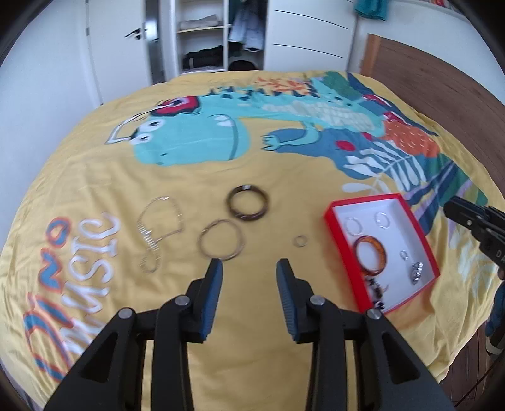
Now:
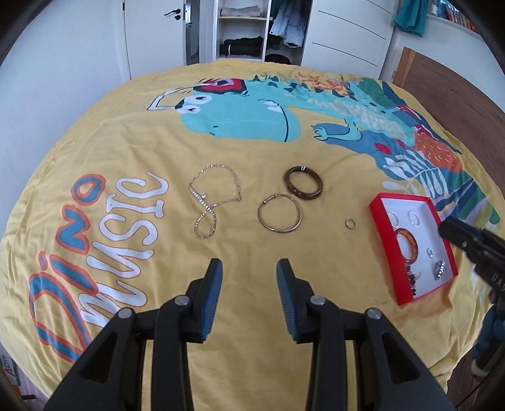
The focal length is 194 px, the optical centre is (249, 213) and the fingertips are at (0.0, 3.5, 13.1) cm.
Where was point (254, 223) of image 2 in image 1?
[194, 254]
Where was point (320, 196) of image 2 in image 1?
[266, 214]
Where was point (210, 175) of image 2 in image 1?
[155, 208]
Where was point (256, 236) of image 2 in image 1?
[196, 268]
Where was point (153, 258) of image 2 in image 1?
[109, 294]
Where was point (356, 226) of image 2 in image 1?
[307, 243]
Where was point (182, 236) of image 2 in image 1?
[132, 272]
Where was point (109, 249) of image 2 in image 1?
[77, 288]
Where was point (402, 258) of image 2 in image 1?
[363, 272]
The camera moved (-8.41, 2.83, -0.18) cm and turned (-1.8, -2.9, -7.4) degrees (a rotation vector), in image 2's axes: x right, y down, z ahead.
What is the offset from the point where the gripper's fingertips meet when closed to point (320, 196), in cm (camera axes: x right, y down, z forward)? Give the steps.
Same point in image 1: (266, 214)
Lens distortion: too large to triangulate
Depth by eye ≈ 33.6 cm
Right of the camera ≈ 12.9 cm
Down from the camera ≈ -3.1 cm
Offset = (right, down, depth) - fingertips = (12.9, -3.1, 33.6) - (0.0, 3.5, 13.1) = (12.9, -6.6, 20.5) cm
Between the fingers? no
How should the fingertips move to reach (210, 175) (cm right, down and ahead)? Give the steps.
Same point in image 1: (155, 208)
Lens distortion: too large to triangulate
Depth by eye ≈ 33.8 cm
Right of the camera ≈ -7.0 cm
Down from the camera ≈ -6.7 cm
Offset = (right, down, depth) - fingertips = (-7.0, -6.7, 33.8) - (0.0, 3.5, 13.1) = (-7.0, -10.2, 20.7) cm
Between the fingers? no
